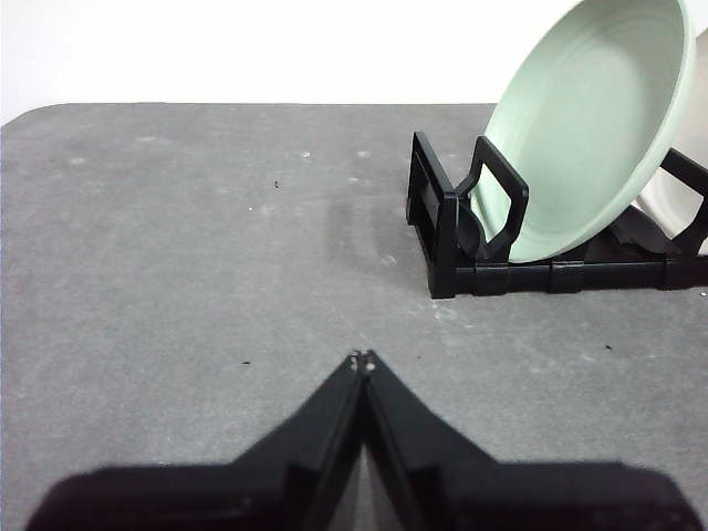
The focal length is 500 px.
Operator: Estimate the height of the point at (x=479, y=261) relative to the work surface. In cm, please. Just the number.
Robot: 1.9
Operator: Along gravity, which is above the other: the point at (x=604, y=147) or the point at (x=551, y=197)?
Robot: point at (x=604, y=147)
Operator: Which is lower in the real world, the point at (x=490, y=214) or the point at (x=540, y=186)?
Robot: point at (x=490, y=214)
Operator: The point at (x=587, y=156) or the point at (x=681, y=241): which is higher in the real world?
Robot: point at (x=587, y=156)
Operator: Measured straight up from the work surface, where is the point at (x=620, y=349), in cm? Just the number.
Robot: 0.0
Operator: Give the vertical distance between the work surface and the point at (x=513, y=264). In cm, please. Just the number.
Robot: 1.7
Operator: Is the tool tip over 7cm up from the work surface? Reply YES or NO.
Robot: YES
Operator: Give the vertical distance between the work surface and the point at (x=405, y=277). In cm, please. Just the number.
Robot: 0.0
